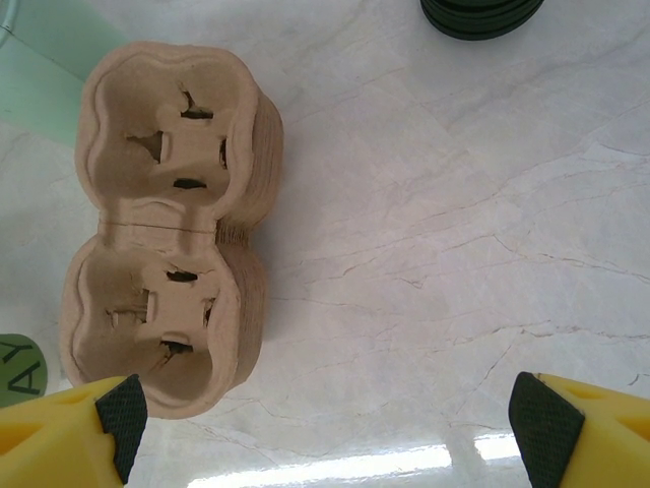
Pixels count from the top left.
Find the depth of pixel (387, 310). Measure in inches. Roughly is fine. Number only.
12
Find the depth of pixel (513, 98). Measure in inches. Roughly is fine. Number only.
11
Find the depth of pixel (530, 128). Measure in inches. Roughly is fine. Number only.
11
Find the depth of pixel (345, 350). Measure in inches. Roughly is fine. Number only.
12
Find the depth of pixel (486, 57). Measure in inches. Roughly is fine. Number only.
12
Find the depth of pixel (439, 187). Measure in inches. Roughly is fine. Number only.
12
